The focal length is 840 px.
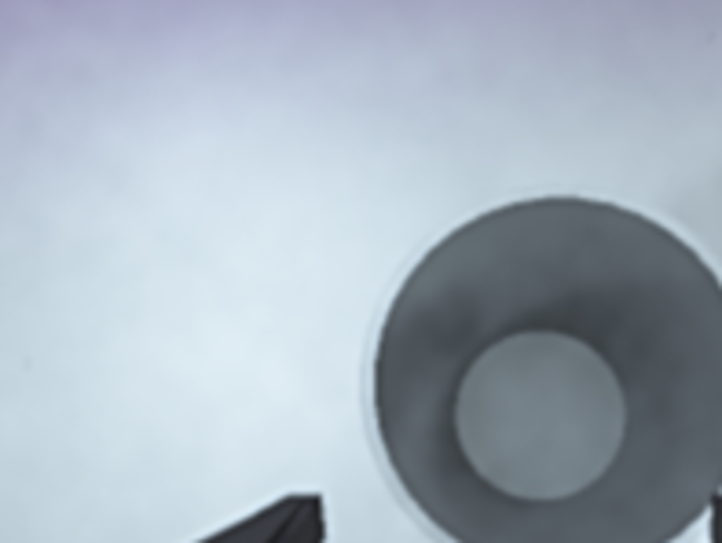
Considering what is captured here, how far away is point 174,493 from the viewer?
284 millimetres

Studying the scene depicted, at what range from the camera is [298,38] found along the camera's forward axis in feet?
1.04

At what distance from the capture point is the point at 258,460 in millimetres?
282

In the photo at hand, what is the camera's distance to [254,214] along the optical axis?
303mm

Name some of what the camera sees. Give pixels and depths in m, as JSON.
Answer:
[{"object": "cup", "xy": [562, 383], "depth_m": 0.268}]
